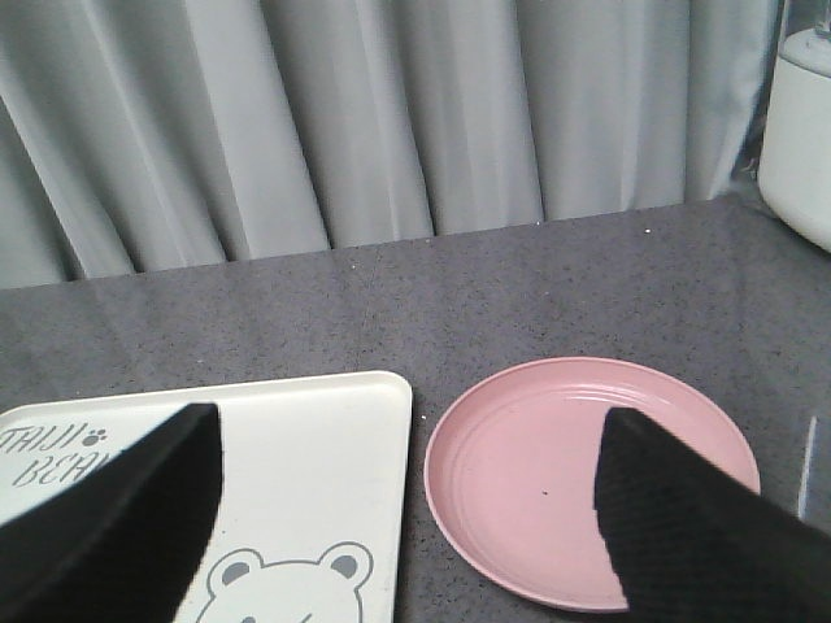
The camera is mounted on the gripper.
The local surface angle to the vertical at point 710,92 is 2 degrees.
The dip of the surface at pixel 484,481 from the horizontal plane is 4 degrees.
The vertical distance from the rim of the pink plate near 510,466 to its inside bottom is 2.2 cm.
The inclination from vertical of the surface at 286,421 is 88 degrees.
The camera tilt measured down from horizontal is 33 degrees.
